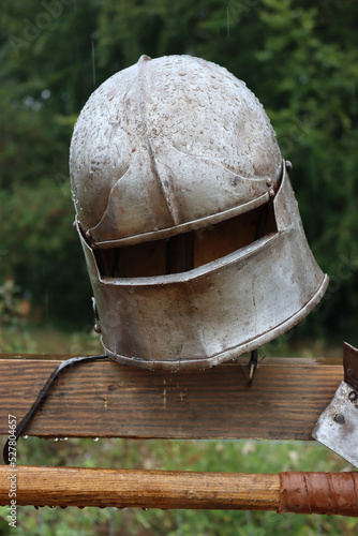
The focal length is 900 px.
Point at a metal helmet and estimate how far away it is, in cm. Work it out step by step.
Position in the image: (188, 217)
Edge pixels: (149, 58), (220, 360)
Apparent size = √((220 − 149)² + (360 − 58)²) = 310 px
Real size ≈ 30.0 cm
Distance from the camera = focal length × real size ÷ apparent size = 900 × 30.0 ÷ 310 = 87.1 cm
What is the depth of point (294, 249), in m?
0.903
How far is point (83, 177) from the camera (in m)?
0.885
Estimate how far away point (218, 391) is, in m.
0.897
